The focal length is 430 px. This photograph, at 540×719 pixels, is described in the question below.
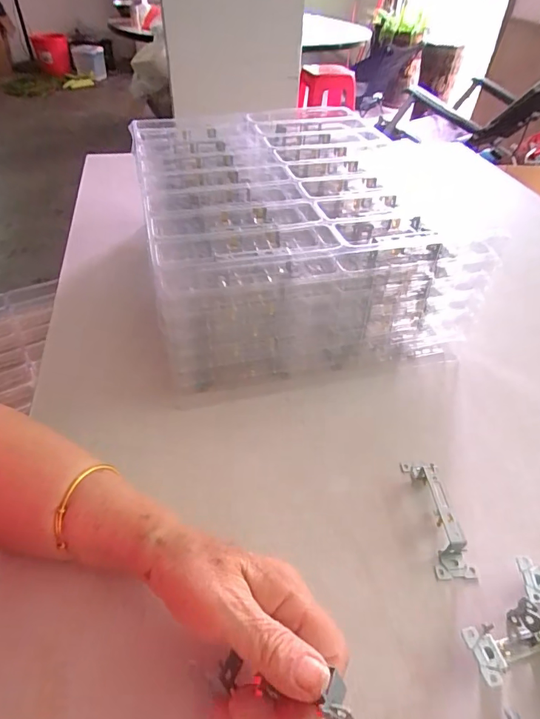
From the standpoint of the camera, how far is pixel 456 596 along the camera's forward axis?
0.33m

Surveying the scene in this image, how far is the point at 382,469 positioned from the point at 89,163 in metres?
0.90

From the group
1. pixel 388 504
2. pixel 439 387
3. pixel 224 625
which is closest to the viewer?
pixel 224 625

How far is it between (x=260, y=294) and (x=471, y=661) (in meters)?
0.32

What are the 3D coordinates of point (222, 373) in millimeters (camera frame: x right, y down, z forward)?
(-51, 15, 463)

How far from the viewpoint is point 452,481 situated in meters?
0.41

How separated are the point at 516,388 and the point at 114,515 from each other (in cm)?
46.3

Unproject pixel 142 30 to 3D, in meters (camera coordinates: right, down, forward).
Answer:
(-0.627, -1.626, 2.144)

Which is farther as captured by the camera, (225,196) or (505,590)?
(225,196)

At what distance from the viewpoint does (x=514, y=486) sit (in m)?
0.42

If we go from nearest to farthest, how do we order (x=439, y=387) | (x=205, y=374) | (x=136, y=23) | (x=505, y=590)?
(x=505, y=590), (x=205, y=374), (x=439, y=387), (x=136, y=23)

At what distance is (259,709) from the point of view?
0.23 m

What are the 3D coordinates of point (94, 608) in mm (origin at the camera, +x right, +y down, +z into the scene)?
(-126, 180, 313)

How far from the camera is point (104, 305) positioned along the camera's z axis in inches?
22.99

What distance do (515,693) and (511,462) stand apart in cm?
20.4

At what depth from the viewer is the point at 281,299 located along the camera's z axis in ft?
1.34

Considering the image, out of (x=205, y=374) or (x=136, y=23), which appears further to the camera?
(x=136, y=23)

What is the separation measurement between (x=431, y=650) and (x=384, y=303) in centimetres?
30.9

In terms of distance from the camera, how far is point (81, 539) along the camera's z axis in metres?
0.30

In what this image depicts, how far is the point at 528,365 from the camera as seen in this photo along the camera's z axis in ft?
1.80

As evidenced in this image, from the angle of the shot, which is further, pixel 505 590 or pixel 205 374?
pixel 205 374

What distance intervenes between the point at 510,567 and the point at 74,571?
0.34m

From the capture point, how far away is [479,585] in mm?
337
